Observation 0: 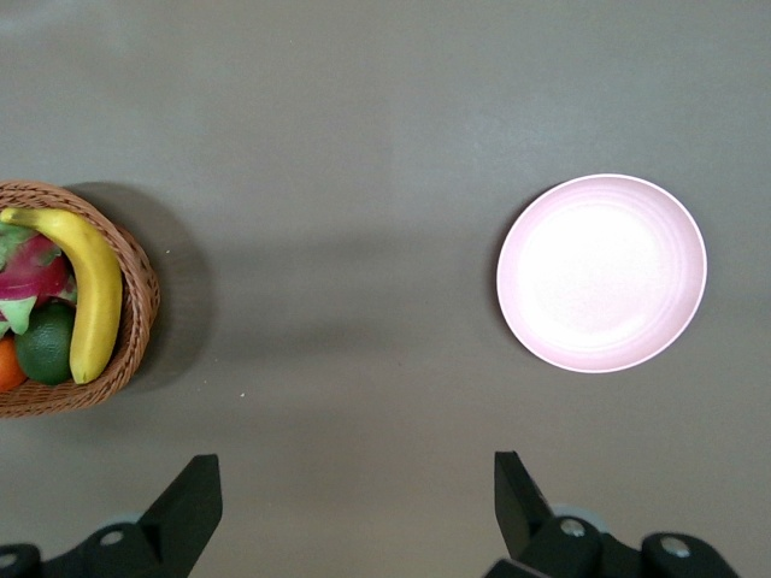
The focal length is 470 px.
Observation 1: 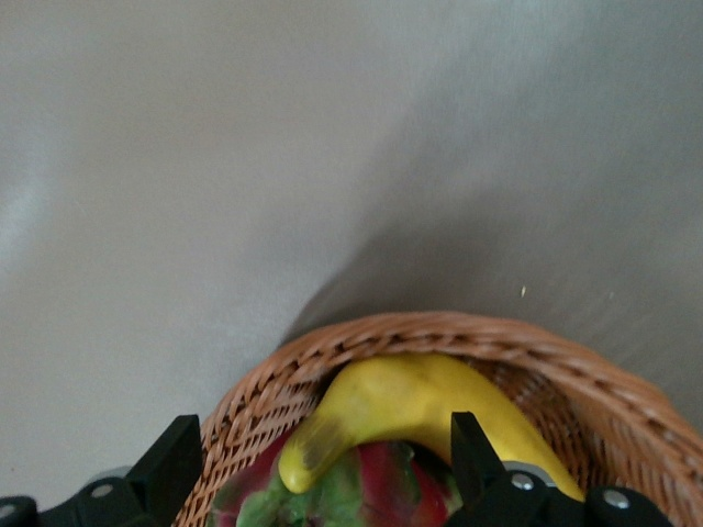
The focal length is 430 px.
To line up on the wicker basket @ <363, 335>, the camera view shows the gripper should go up.
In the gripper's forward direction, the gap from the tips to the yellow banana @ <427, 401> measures 0.5 in.
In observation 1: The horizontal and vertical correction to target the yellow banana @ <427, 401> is 1.6 in right and 0.1 in up.
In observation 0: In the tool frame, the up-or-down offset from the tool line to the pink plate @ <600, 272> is 1.7 in up.
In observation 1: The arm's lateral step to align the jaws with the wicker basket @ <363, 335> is 0.6 in right.
